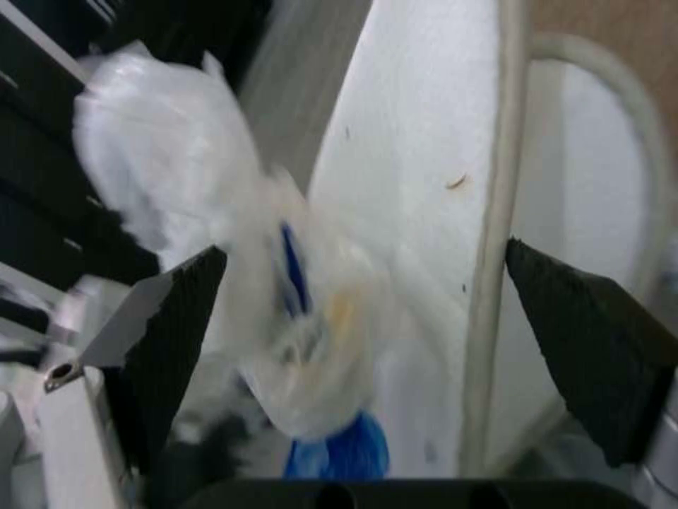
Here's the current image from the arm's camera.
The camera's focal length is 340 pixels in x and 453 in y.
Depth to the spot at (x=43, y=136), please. I'd say 95.4 centimeters.
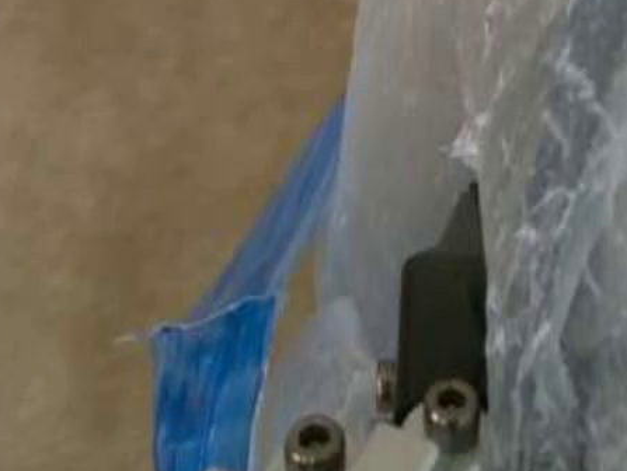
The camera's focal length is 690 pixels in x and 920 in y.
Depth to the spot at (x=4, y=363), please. I'd say 45.6 centimeters.
